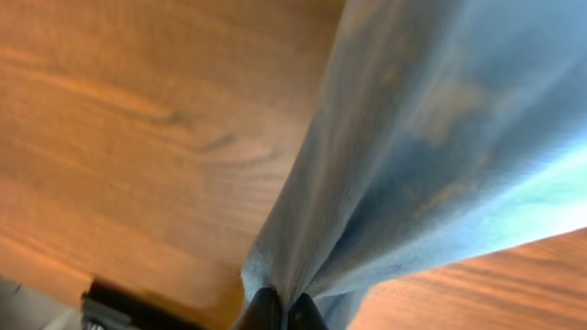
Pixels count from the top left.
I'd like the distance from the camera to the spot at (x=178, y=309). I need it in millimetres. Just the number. 355
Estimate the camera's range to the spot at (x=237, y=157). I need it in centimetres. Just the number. 26.1
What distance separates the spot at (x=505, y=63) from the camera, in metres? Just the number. 0.199
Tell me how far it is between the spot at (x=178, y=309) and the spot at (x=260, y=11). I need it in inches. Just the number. 10.6
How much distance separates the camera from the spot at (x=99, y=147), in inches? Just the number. 11.3
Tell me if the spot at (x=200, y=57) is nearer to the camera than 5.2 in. no
